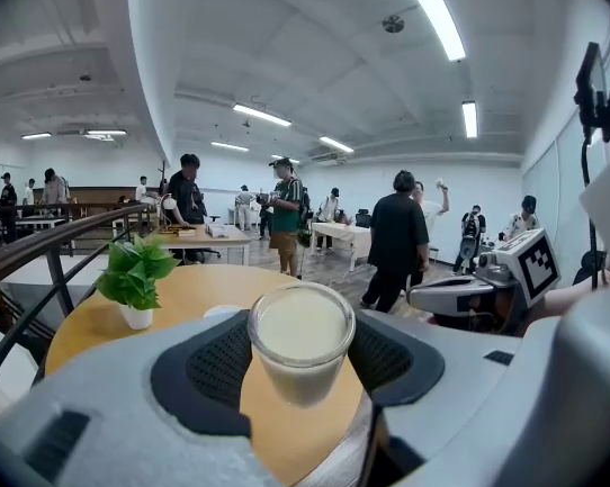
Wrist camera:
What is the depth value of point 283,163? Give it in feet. 6.3 feet
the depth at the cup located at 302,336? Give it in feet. 0.3 feet
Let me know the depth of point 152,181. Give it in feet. 13.2 feet
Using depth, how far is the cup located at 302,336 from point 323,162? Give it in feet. 21.9 feet
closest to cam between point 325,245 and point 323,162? point 325,245
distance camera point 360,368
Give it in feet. 0.3 feet
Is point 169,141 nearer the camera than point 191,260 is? no
